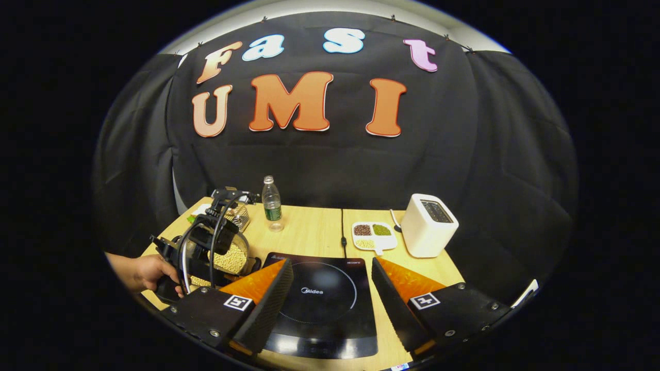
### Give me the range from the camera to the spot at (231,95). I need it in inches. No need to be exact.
17 in

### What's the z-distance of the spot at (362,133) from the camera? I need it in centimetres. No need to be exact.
53 cm

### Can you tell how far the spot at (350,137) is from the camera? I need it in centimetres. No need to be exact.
53 cm

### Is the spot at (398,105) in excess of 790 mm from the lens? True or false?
False

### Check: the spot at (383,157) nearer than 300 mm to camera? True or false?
False

